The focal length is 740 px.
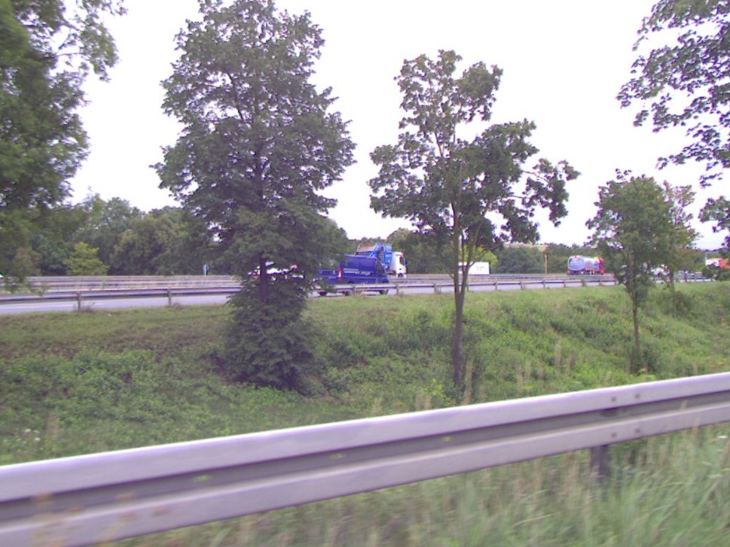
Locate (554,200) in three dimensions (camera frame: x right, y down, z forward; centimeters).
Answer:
(679, -256, 2808)

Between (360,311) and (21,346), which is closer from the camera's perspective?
(21,346)

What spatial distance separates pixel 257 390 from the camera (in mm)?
21961

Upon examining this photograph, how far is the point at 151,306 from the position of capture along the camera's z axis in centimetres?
2592

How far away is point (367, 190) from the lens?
29.5m

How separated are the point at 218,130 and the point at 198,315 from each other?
24.0 ft

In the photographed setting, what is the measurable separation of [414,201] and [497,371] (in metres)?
9.24

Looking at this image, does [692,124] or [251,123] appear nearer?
[692,124]

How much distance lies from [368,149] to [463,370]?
8.95 m

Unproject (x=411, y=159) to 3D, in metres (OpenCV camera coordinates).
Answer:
(1.75, -4.27, 29.22)

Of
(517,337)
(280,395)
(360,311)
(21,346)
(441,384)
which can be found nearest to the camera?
(21,346)

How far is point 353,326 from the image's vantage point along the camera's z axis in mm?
30736

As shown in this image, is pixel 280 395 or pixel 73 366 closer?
pixel 73 366

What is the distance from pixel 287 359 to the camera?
22.6 metres

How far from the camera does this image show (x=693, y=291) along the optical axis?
244 ft

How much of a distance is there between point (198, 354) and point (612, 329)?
3270cm

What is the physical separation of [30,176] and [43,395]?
5.58 metres

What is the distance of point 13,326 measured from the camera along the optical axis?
68.0ft

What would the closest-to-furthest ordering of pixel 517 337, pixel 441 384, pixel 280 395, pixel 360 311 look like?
1. pixel 280 395
2. pixel 441 384
3. pixel 360 311
4. pixel 517 337

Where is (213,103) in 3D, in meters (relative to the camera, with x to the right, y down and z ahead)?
(-4.53, -4.90, 21.68)

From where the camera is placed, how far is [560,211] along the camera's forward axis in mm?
28122

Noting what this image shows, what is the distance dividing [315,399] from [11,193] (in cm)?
1095

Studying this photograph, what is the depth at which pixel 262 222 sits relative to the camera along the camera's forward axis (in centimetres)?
2176
